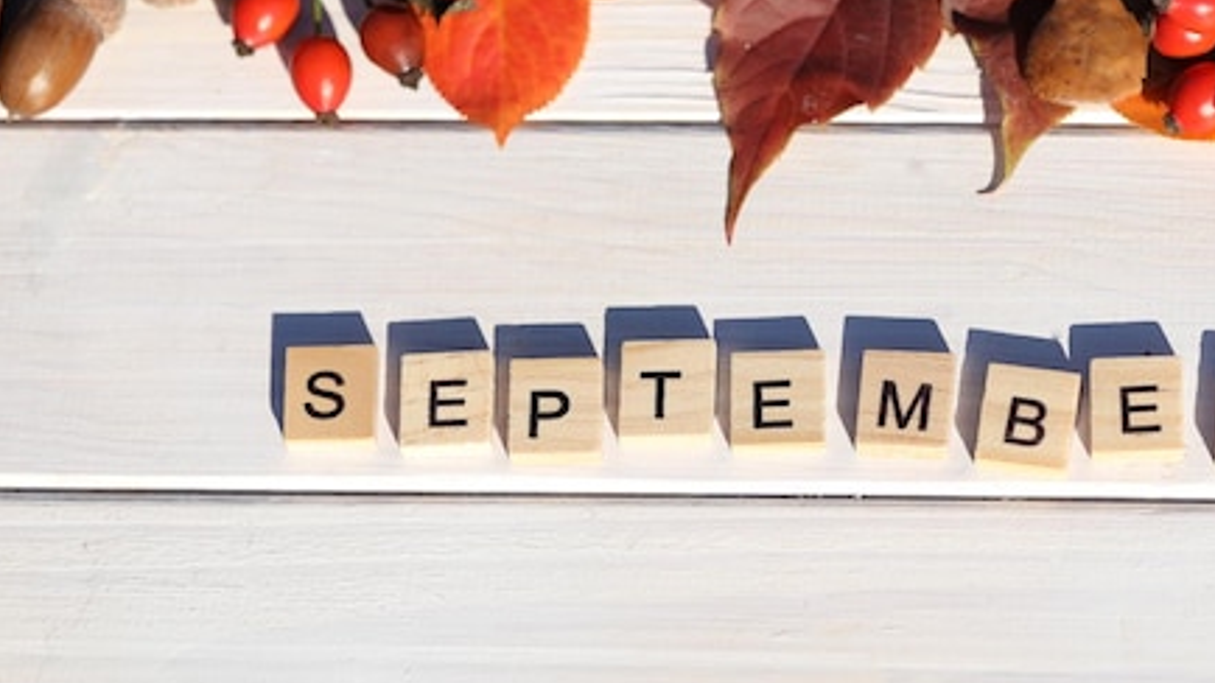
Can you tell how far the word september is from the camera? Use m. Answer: Roughly 0.48 meters.
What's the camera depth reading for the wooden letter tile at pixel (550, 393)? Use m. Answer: Roughly 0.48 meters.
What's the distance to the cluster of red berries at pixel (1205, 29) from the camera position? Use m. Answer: Roughly 0.47 meters.
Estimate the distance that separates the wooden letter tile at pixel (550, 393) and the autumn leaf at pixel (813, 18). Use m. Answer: Roughly 0.08 meters.
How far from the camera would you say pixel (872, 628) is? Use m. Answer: Roughly 0.47 meters.
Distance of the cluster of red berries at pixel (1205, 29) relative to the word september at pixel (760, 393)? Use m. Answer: Roughly 0.10 meters.
